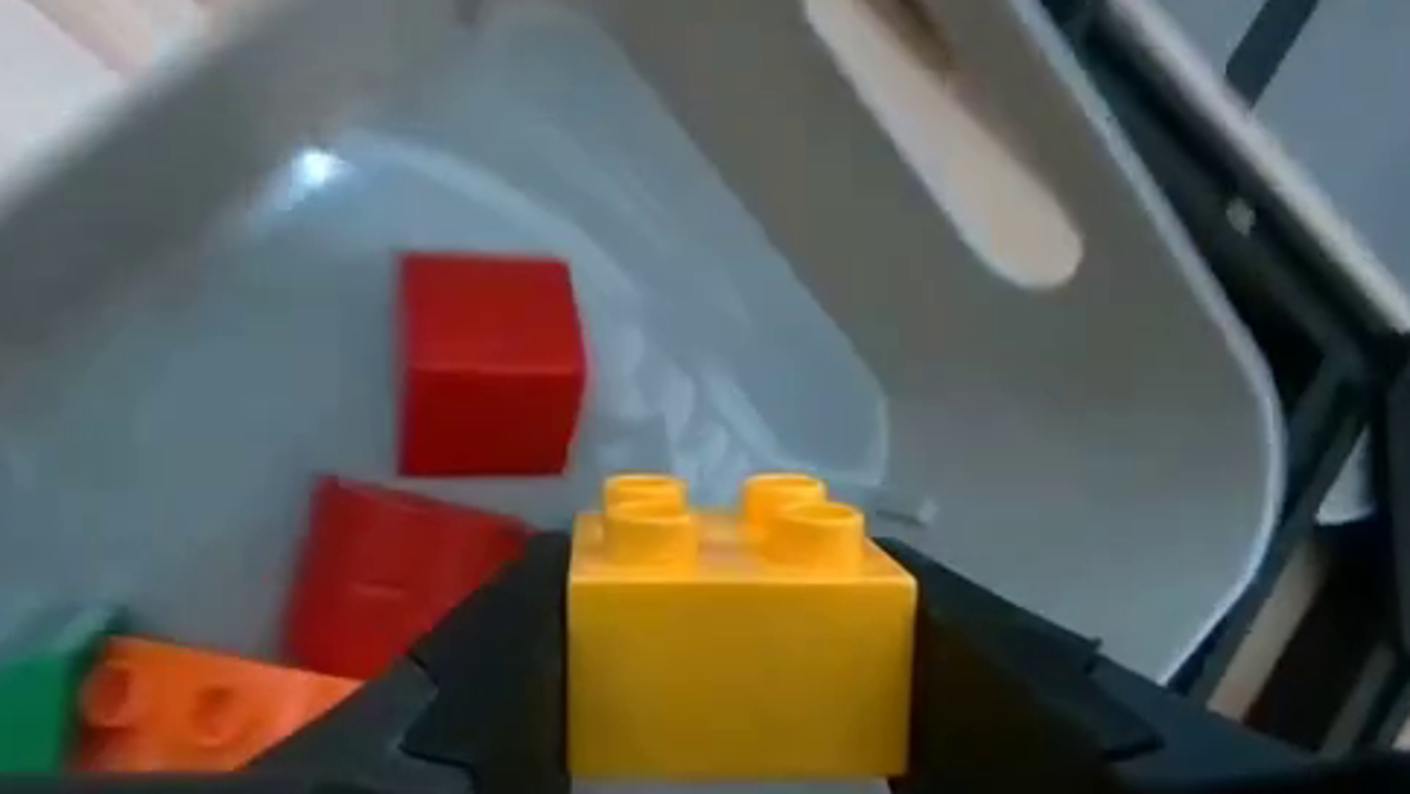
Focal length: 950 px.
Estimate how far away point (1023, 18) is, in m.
0.12
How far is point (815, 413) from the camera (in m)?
0.19
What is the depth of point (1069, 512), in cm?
15.2
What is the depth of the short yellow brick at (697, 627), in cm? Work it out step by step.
Actual size ~ 3.2 cm
Endpoints: (567, 627), (912, 627)
Apparent size = 912 - 567 = 345 px
Depth = focal length * actual size / apparent size = 950 * 3.2 / 345 = 8.8 cm
